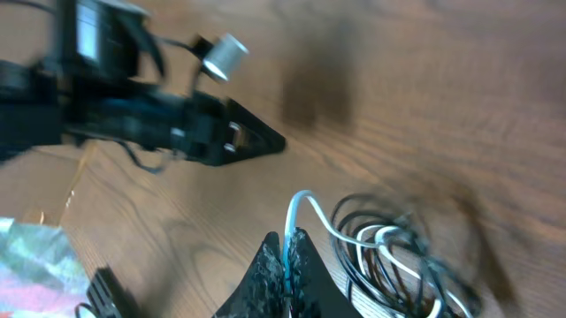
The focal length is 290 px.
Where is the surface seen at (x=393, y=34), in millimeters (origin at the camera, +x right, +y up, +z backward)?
(150, 162, -375)

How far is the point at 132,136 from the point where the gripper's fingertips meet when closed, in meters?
0.230

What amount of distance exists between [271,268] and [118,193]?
0.734 metres

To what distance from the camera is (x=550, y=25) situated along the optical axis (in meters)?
0.279

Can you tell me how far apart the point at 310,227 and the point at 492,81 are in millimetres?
259

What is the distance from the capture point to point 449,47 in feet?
1.081

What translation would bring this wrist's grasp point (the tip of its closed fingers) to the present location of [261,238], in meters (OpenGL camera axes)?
(-0.027, -0.081, -0.317)

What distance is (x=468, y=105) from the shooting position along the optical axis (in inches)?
11.90

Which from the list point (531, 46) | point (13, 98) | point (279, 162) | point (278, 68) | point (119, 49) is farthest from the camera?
point (278, 68)

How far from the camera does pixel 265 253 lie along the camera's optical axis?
0.264 ft

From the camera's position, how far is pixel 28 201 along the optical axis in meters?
0.805

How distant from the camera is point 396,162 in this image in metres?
0.330

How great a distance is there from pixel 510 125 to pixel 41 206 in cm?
108.8

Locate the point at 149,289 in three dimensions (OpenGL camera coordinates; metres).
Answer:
(-0.242, -0.244, -0.528)

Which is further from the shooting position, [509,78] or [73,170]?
[73,170]

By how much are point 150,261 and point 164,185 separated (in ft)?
0.492

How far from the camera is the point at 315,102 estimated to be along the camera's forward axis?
0.420 m

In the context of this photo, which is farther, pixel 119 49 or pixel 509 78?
pixel 509 78

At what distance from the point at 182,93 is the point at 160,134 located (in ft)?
1.335

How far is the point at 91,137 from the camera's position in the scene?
0.262 meters

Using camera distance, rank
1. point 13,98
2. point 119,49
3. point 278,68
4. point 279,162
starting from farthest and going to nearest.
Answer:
point 278,68, point 279,162, point 119,49, point 13,98

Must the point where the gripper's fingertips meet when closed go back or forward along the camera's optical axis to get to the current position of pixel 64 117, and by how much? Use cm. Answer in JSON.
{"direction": "forward", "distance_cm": 13.6}

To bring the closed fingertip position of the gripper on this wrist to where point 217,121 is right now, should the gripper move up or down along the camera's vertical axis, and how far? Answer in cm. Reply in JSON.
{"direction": "up", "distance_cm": 6.8}

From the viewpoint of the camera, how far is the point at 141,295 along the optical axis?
539 millimetres

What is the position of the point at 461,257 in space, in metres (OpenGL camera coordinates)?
(0.172, -0.095, -0.271)

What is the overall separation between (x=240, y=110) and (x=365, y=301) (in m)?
0.243

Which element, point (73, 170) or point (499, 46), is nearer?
point (499, 46)
